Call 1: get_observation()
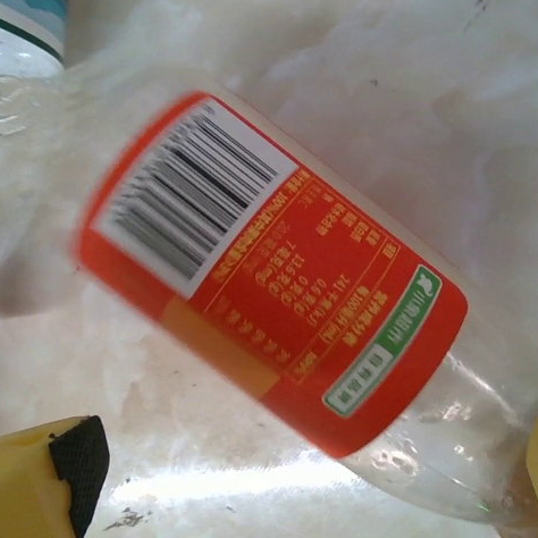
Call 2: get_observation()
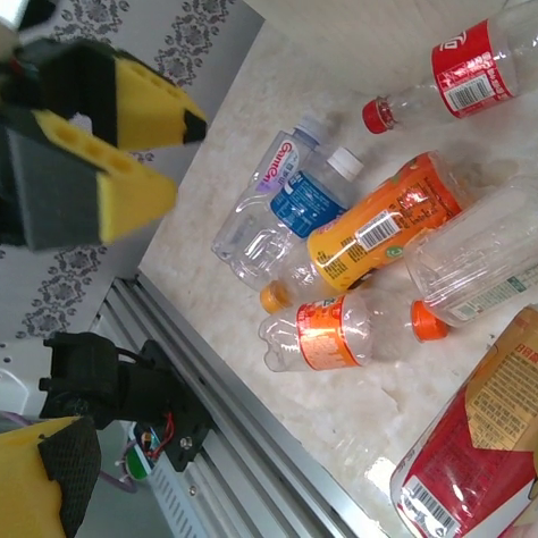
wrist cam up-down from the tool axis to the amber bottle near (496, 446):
0.107 meters down
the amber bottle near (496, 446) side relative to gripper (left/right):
Right
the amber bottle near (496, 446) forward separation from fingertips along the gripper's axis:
0.096 meters
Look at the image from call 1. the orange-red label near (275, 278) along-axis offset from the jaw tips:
0.008 meters
